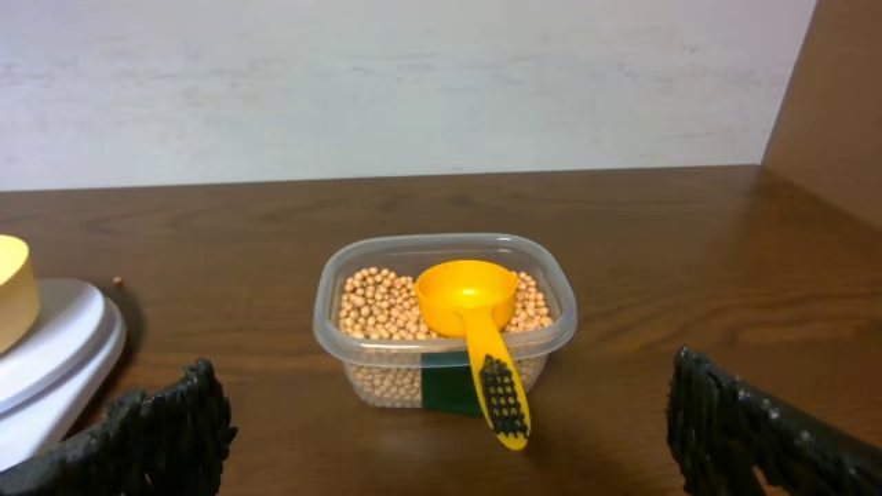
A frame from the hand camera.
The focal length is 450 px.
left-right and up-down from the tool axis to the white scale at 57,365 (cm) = left: 24.0, down: 11.3
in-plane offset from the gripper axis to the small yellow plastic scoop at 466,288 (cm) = right: 1.9, down: 8.3
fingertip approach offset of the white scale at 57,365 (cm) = 14.8
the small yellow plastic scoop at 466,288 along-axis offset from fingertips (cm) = 19.6
